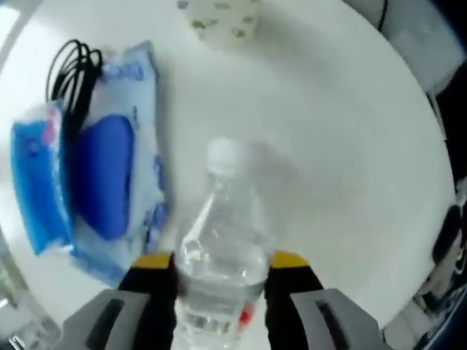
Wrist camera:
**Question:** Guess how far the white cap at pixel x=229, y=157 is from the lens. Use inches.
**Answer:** approx. 4.8 inches

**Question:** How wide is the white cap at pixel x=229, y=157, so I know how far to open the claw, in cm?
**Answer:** approx. 3.1 centimeters

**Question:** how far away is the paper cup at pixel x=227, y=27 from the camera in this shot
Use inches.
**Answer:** approx. 3.3 inches

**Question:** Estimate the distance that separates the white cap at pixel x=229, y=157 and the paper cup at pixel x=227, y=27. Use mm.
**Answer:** approx. 91 millimeters

